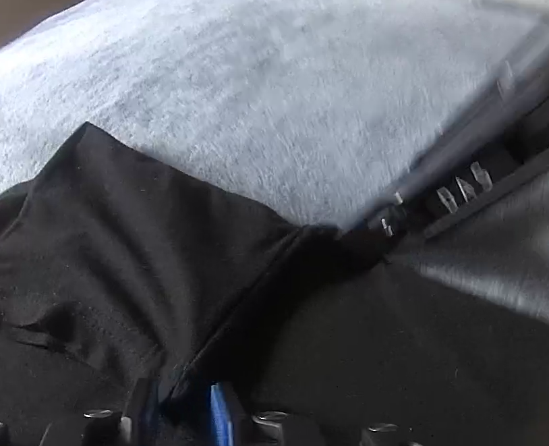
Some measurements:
Prompt: So how far away from us is the spot at pixel (411,215) in this picture? Tell me briefly.
Response: I'd say 191 millimeters.

Prompt: From this vantage point, how far off is the spot at pixel (81,179)? Tell me briefly.
Response: 247 millimeters.

Prompt: From the camera's point of view, which is nearer: the spot at pixel (382,243) or the spot at pixel (95,341)? Tell me briefly.
Response: The nearer one is the spot at pixel (95,341).

Prompt: What's the depth to the spot at pixel (233,339)? Tell me briefly.
Response: Roughly 162 millimeters from the viewpoint.

Prompt: Between the spot at pixel (434,15) and the spot at pixel (421,277), which is nearer the lens? Tell me briefly.
Response: The spot at pixel (421,277) is in front.

Prompt: How far is the spot at pixel (434,15) to the spot at pixel (233,339)? Tell me briefly.
Response: 359 millimeters

Prompt: Tell me the distance between the spot at pixel (382,243) and the spot at pixel (95,341). Tell me briefly.
Response: About 116 millimeters, straight-line.

